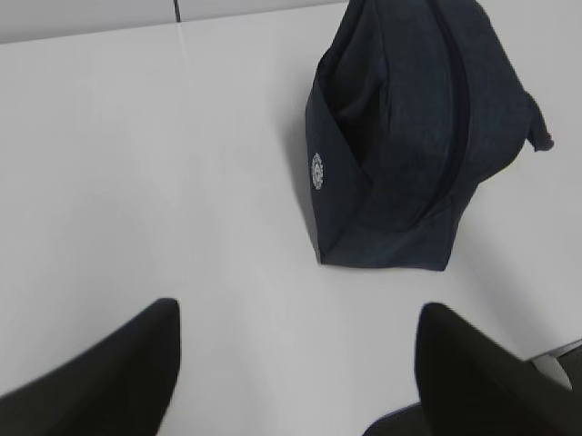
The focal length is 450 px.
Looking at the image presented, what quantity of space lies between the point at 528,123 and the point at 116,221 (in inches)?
14.90

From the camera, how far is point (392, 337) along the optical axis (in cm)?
39.8

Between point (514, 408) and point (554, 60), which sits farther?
point (554, 60)

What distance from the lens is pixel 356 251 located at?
39.3 cm

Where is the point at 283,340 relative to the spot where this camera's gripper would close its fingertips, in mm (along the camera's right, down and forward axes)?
(-9, 85, 271)

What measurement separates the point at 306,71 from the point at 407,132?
35.5cm

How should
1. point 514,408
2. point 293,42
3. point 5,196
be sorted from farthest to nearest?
point 293,42, point 5,196, point 514,408

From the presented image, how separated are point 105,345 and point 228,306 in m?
0.326

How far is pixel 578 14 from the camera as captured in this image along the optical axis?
2.455 feet

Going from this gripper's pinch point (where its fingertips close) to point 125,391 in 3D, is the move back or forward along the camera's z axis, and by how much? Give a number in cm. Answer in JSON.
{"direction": "back", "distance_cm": 3.7}

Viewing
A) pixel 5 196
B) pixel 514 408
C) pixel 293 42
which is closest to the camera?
pixel 514 408

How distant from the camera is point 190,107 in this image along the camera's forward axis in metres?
0.566

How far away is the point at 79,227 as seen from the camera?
450 millimetres

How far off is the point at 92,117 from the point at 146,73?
103 millimetres

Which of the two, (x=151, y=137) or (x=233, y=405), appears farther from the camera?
(x=151, y=137)

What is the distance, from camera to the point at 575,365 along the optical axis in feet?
1.459

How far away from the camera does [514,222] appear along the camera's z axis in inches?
18.92

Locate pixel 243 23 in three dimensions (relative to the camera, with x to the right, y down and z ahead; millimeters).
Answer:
(-73, -274, 687)

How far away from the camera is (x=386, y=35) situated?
1.090ft

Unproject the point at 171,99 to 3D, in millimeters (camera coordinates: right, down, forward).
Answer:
(-152, -131, 572)

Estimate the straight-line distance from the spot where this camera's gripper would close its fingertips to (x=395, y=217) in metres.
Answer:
0.236

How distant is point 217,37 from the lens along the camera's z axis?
2.167 ft

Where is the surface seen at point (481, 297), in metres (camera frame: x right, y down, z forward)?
(0.180, 0.090, 0.426)

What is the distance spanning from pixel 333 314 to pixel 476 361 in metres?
0.328

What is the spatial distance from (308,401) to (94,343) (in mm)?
186

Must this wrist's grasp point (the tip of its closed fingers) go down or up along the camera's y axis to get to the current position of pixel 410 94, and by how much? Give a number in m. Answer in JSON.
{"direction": "up", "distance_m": 0.109}
